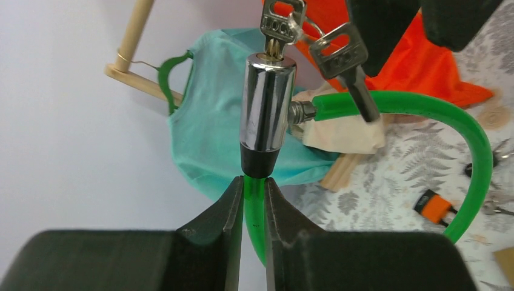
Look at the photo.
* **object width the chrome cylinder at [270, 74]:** 1.9 centimetres
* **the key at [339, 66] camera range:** 10.0 centimetres
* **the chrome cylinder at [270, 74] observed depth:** 9.9 centimetres
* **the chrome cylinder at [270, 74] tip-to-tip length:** 4.0 centimetres
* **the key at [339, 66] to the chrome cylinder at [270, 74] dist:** 2.7 centimetres
